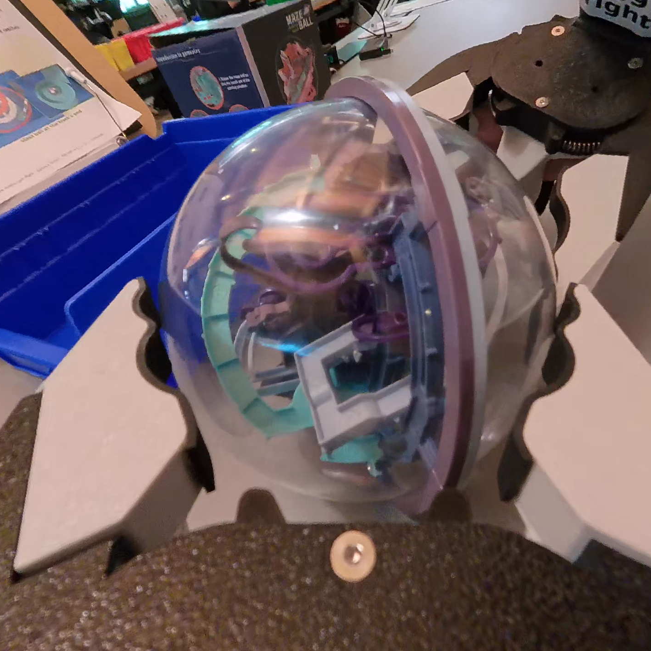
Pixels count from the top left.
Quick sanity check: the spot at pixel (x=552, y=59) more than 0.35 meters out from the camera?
nope
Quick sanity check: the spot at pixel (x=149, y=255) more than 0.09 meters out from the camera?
yep
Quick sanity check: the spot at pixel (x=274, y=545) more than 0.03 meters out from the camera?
yep
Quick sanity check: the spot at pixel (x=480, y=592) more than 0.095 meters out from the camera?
nope
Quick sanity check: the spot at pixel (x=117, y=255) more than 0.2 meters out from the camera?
yep
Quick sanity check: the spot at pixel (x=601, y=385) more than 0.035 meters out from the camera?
yep
